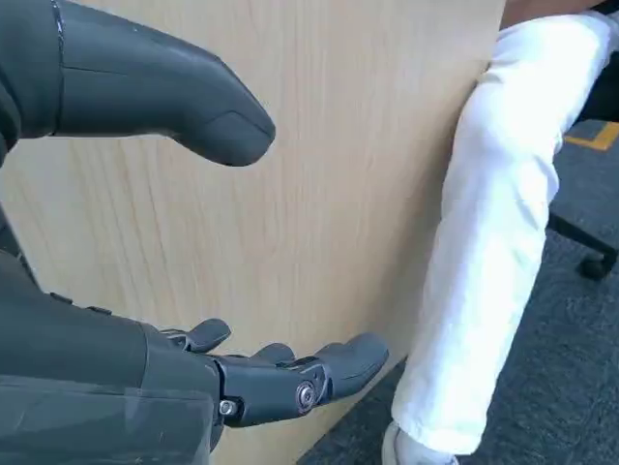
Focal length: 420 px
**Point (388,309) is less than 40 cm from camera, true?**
no

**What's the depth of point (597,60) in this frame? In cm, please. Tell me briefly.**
Point (597,60) sits 57.9 cm from the camera.

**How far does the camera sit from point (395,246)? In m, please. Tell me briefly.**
Relative to the camera, point (395,246) sits at a depth of 0.592 m.

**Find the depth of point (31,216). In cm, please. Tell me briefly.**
The range from the camera to point (31,216) is 22.8 cm.

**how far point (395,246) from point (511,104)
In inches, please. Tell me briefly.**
A straight line from point (395,246) to point (511,104) would be 8.7 in long.

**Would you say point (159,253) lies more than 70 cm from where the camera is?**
no

